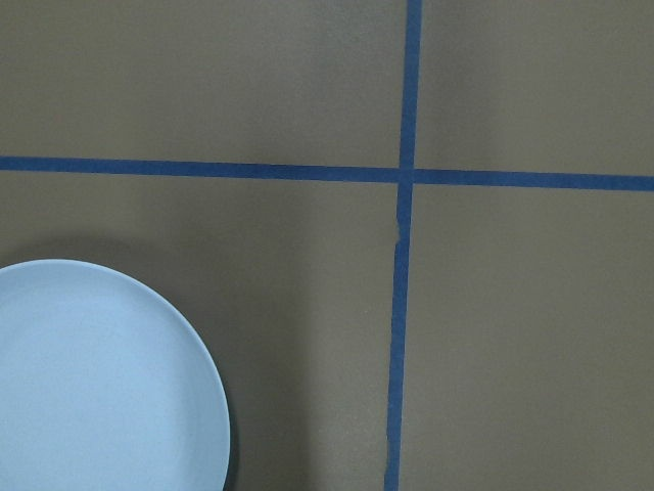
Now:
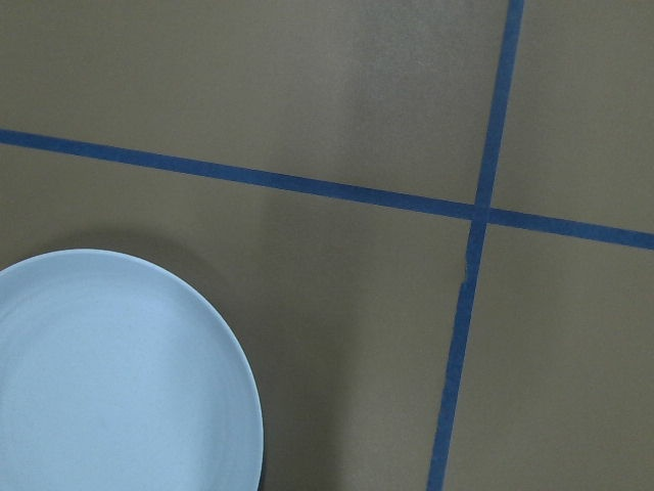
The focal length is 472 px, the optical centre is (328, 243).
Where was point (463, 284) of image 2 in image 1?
[398, 244]
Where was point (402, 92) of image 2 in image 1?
[318, 69]
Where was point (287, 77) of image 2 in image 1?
[206, 67]
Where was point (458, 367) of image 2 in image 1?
[402, 321]
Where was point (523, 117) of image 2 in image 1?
[435, 78]
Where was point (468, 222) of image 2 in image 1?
[395, 185]
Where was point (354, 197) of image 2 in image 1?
[286, 176]
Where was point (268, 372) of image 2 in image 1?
[228, 351]
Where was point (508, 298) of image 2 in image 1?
[440, 251]
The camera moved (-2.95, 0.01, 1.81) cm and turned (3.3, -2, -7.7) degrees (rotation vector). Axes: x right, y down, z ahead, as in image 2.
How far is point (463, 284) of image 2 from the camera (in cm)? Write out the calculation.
In image 1: (398, 244)
Lens distortion: small
Corrected for the turn = (398, 244) rotated by (-3.3, 2, 7.7) degrees = (412, 282)
Disparity in x = 412 - 463 = -51 px
Pixels from centre = 412 - 328 = 84 px
Depth = (focal length * move right - pixels from centre * move ahead) / disparity = (472 * (-2.95) - 84 * 1.81) / (-51) = (-1392.4 - 152.04) / (-51) = -1544.44 / (-51) = 30.3 cm
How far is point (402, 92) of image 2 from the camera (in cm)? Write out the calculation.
In image 1: (318, 69)
Lens distortion: small
Corrected for the turn = (318, 69) rotated by (-3.3, 2, 7.7) degrees = (356, 100)
Disparity in x = 356 - 402 = -46 px
Pixels from centre = 356 - 328 = 28 px
Depth = (focal length * move right - pixels from centre * move ahead) / disparity = (472 * (-2.95) - 28 * 1.81) / (-46) = (-1392.4 - 50.68) / (-46) = -1443.08 / (-46) = 31.4 cm
